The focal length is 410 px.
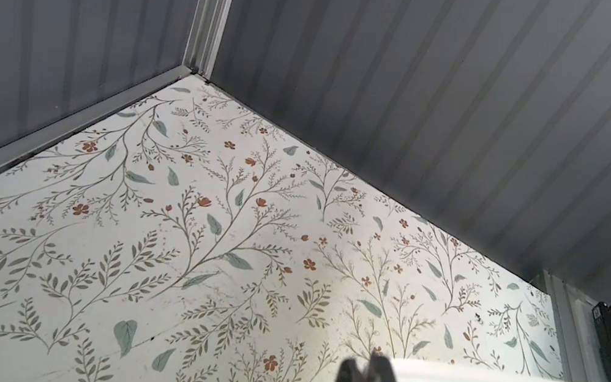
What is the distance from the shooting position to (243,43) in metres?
0.73

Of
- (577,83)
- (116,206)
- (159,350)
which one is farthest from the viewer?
(577,83)

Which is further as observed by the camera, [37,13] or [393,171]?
[393,171]

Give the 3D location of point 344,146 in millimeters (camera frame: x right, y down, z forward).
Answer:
(77, -78, 752)

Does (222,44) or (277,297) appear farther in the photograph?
(222,44)

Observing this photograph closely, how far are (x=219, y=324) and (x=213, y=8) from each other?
19.39 inches

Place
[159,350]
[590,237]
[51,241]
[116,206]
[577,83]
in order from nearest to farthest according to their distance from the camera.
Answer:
[159,350] → [51,241] → [116,206] → [577,83] → [590,237]

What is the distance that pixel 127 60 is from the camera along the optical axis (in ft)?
2.04

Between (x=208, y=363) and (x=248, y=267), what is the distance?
111 millimetres

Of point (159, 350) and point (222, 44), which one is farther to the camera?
point (222, 44)

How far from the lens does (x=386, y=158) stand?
0.73m

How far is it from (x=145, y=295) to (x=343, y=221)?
0.28 metres

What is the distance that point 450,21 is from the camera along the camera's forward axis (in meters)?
0.57

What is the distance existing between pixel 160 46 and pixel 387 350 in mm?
537

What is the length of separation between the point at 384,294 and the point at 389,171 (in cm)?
25.9

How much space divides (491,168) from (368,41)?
0.29 meters

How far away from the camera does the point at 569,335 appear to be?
0.62 m

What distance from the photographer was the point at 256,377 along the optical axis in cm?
42.0

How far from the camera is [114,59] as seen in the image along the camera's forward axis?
0.60 m

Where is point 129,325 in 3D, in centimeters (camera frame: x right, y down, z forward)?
(-15.4, 11.0, 41.3)

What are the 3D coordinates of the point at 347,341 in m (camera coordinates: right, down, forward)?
(0.051, 0.155, 0.479)

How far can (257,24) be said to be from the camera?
2.299 ft

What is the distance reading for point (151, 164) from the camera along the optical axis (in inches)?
21.61
